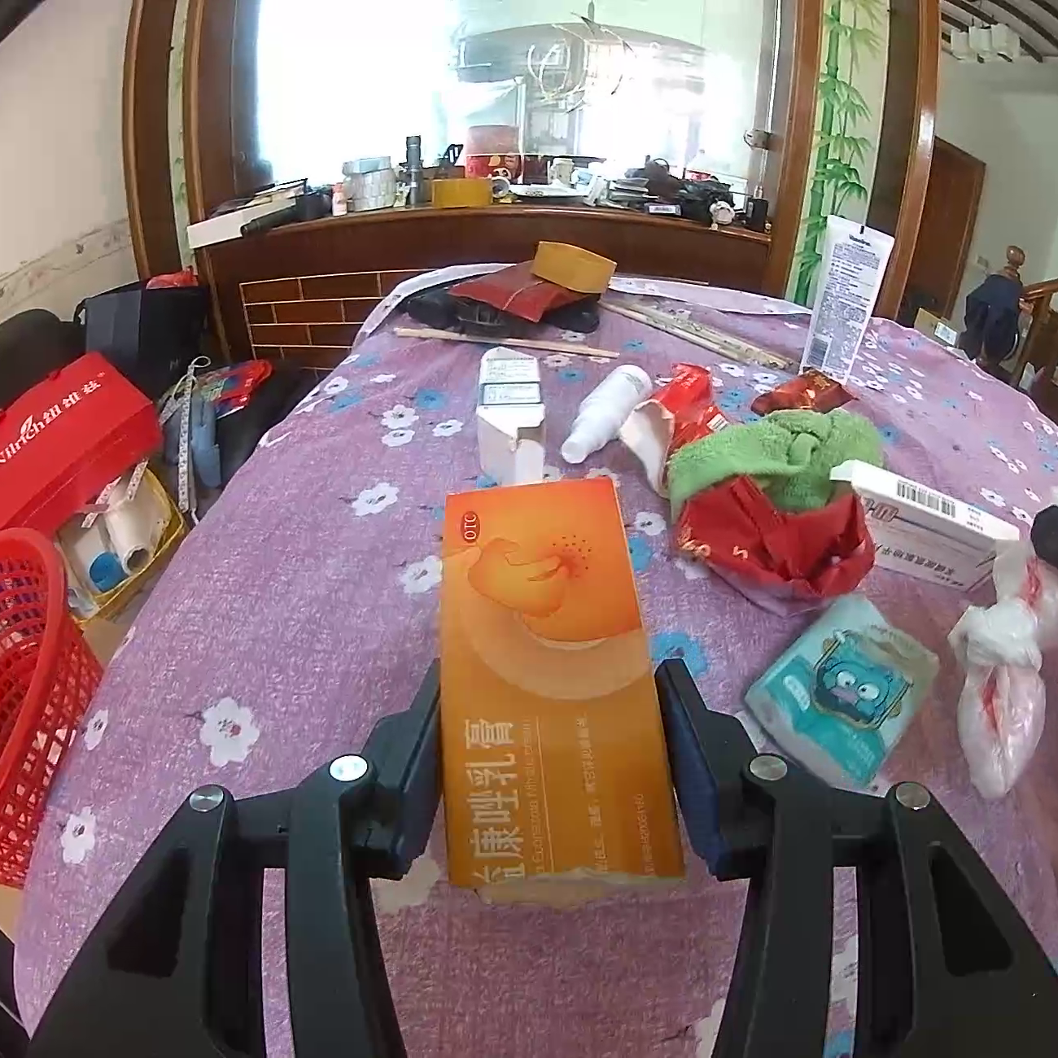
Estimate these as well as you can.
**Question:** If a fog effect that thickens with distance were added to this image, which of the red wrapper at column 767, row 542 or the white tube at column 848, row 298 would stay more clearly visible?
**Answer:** the red wrapper

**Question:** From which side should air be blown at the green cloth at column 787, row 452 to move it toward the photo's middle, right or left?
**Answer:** right

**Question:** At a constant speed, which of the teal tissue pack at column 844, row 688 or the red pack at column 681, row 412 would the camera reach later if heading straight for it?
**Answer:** the red pack

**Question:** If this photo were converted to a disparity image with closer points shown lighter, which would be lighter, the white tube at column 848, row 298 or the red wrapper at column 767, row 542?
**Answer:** the red wrapper

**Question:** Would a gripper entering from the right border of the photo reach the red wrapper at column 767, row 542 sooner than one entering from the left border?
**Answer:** yes

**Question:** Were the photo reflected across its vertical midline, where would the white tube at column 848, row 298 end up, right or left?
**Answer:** left

